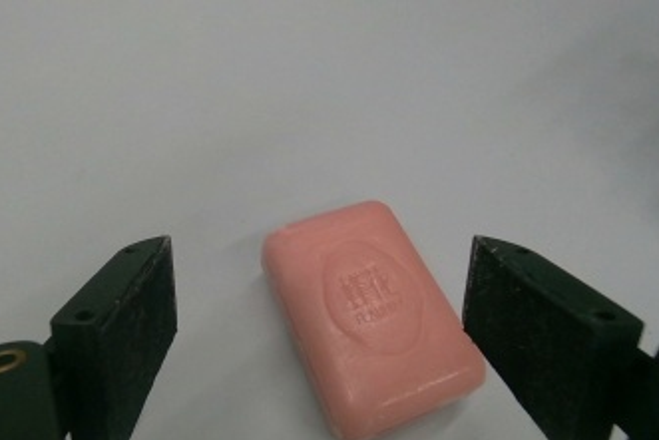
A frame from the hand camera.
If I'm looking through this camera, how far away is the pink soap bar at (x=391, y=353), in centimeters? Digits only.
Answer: 13.5
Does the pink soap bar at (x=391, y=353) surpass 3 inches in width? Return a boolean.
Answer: false
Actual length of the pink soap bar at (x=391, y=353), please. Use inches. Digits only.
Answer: 2.9
